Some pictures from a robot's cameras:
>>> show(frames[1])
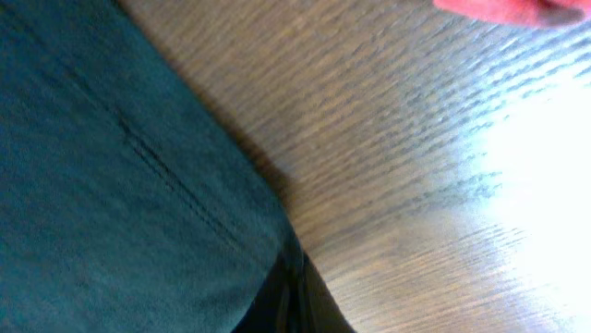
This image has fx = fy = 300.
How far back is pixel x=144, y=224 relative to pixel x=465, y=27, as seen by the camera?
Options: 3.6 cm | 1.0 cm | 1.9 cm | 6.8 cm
3.6 cm
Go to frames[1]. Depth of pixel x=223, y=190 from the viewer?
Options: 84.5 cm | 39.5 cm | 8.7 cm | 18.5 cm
8.7 cm
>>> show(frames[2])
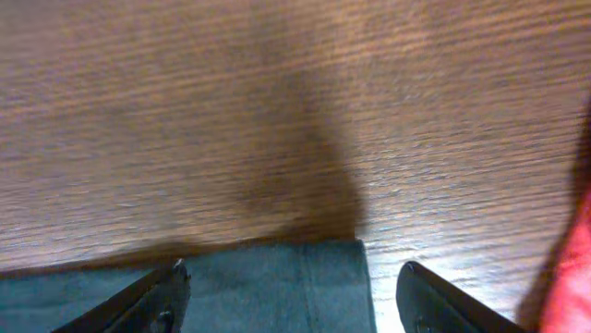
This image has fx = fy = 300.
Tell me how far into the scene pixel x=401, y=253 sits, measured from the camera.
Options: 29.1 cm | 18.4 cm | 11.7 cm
11.7 cm
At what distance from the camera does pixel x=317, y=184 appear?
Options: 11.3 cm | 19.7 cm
11.3 cm
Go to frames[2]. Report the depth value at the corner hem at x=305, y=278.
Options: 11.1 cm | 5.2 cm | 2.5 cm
11.1 cm
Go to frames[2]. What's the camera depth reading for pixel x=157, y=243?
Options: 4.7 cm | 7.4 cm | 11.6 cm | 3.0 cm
11.6 cm
